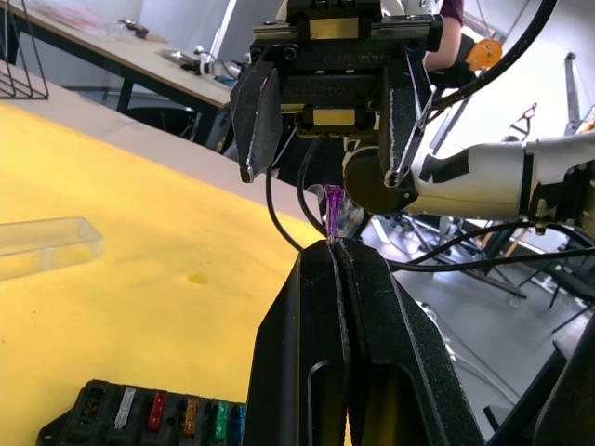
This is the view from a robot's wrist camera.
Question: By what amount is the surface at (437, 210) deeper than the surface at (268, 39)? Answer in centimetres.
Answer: 17.4 centimeters

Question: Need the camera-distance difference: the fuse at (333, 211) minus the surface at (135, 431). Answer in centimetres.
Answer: -7.1 centimeters

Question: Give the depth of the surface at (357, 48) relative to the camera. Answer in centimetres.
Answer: 15.5 centimeters

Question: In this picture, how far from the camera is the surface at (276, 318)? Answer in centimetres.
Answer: 6.8 centimeters

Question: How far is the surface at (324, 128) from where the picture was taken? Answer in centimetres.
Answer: 17.8 centimeters

